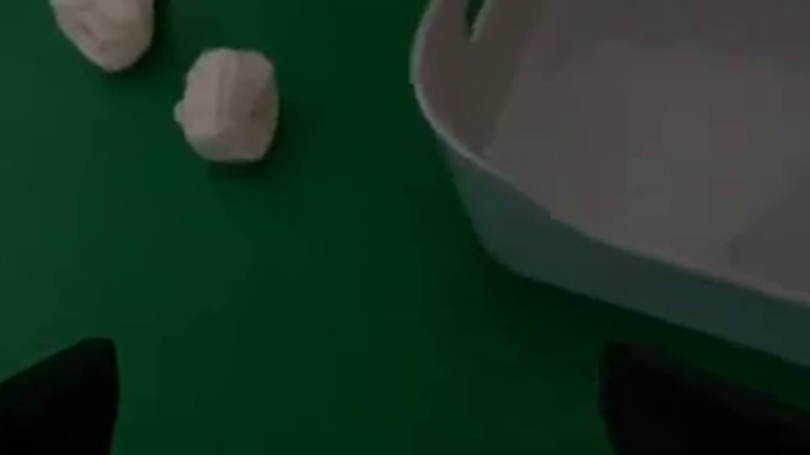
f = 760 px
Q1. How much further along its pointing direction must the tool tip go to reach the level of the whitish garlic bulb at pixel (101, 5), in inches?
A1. 6.9 inches.

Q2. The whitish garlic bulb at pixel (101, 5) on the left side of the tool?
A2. Yes.

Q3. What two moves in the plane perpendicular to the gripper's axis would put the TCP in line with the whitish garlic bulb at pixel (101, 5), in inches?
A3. Left: 3.1 inches, up: 1.8 inches.

